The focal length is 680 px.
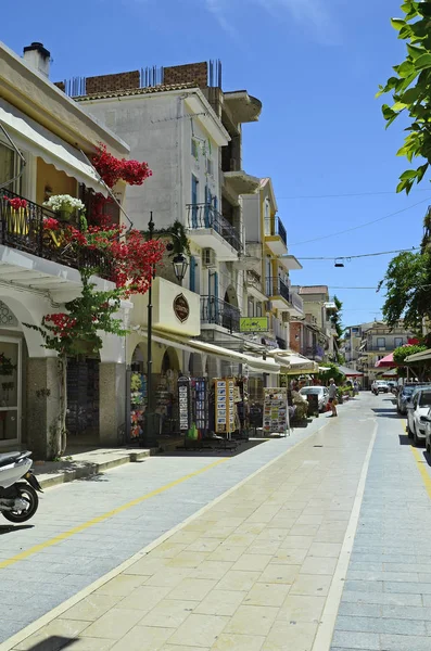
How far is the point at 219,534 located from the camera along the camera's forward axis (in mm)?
8109

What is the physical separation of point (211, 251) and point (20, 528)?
19.6 meters

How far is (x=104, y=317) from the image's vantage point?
1377cm

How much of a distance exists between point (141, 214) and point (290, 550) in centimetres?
1837

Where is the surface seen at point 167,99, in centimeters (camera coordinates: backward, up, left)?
(-2408, 801, 169)

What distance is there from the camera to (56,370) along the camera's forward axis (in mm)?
14805

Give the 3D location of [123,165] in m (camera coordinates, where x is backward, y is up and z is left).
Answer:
(-15.84, 3.73, 2.15)

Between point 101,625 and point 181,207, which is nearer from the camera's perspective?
point 101,625

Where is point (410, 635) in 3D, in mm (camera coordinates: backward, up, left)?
(-4730, -2156, -1359)

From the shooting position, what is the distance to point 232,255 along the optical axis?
2883 centimetres

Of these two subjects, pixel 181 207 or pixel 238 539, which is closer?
pixel 238 539

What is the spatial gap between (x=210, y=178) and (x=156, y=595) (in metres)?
24.0

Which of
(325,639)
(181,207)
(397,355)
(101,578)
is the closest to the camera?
(325,639)

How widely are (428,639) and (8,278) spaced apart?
1031cm

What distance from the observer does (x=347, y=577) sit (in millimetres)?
6188

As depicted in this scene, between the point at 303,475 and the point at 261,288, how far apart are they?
2840cm

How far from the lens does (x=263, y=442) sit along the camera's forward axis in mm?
20906

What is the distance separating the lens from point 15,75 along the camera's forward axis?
505 inches

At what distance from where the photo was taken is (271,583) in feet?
19.9

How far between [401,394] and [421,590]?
3230 cm

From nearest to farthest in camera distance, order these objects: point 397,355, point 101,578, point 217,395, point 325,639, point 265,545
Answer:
point 325,639 → point 101,578 → point 265,545 → point 217,395 → point 397,355

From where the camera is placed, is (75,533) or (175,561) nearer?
(175,561)

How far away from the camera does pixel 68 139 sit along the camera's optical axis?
15250mm
